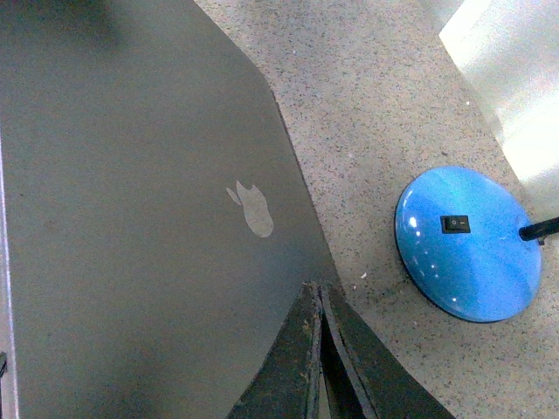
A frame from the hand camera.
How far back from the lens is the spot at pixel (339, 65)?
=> Roughly 35.6 cm
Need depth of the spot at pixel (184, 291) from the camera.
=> Roughly 12.0 cm
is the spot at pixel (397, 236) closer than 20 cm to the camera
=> No
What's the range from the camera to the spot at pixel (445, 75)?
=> Roughly 39.0 cm
